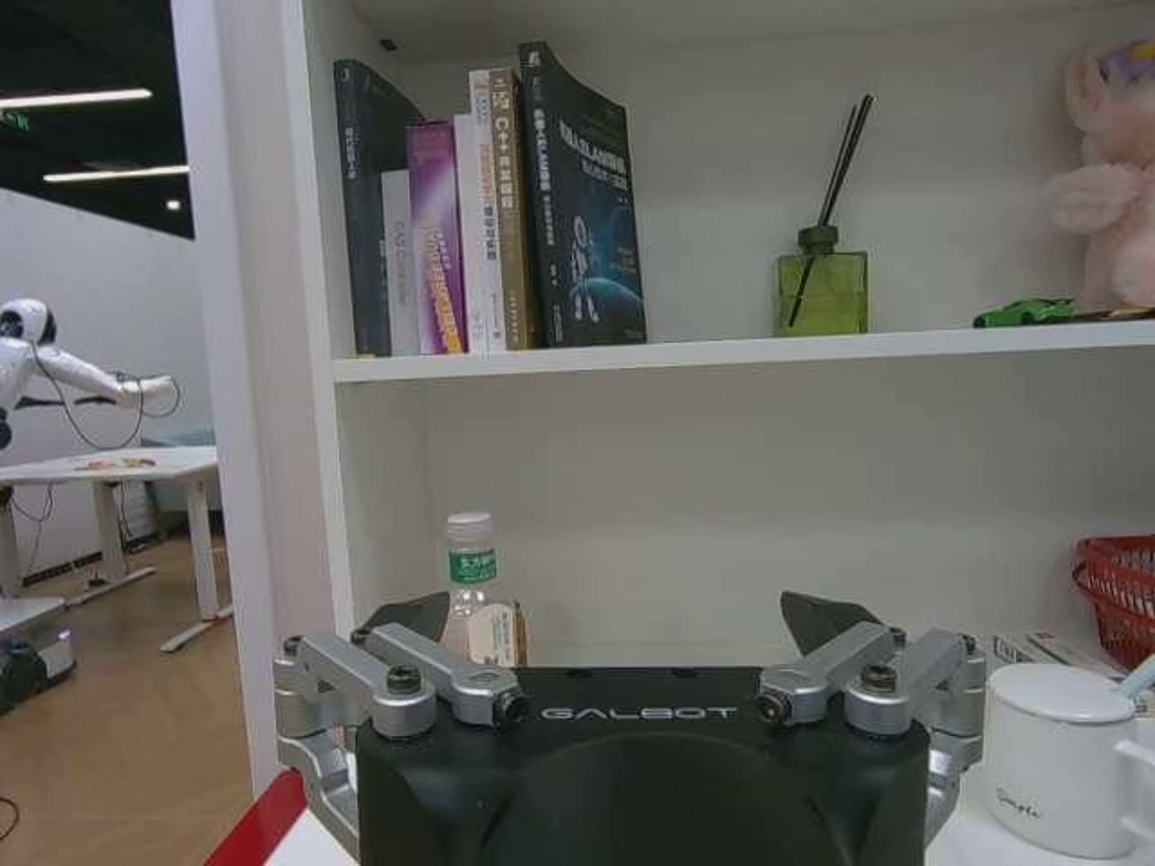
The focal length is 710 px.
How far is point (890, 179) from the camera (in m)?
0.758
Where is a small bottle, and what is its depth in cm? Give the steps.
Location: (836, 298)
Endpoints: (778, 280), (867, 280)
Size in the image = 867 - 778 = 89 px
True size: about 9.1 cm
Distance from the camera = focal length * true size / size in the image = 710 * 9.1 / 89 = 72.6 cm
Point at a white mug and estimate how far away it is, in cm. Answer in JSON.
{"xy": [1065, 762], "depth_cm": 45.5}
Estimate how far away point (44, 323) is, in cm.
264.8
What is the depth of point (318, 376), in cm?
52.4
